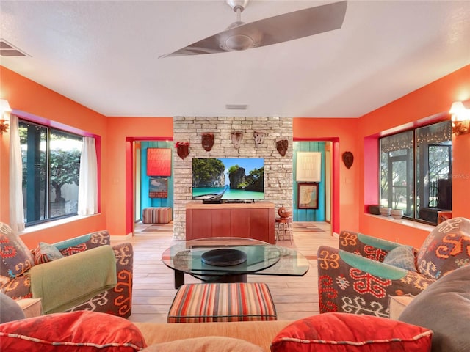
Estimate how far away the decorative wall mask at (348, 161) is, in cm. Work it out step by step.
Endpoints: (347, 151), (347, 169)
Real size: about 38.3 cm
Size in pixels = 169 - 151 = 18 px
Focal length: about 220 px
Distance = focal length * real size / size in pixels = 220 * 38.3 / 18 = 468.1 cm
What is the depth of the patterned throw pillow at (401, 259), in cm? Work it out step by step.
Endpoints: (382, 261), (415, 261)
Real size: about 24.8 cm
Size in pixels = 415 - 382 = 33 px
Distance = focal length * real size / size in pixels = 220 * 24.8 / 33 = 165.3 cm
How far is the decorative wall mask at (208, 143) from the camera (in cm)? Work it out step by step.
Endpoints: (207, 132), (207, 151)
Real size: about 39.9 cm
Size in pixels = 151 - 132 = 19 px
Distance = focal length * real size / size in pixels = 220 * 39.9 / 19 = 462.0 cm
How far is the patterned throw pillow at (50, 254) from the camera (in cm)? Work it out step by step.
Endpoints: (33, 256), (64, 256)
Real size: about 22.1 cm
Size in pixels = 64 - 33 = 31 px
Distance = focal length * real size / size in pixels = 220 * 22.1 / 31 = 156.8 cm
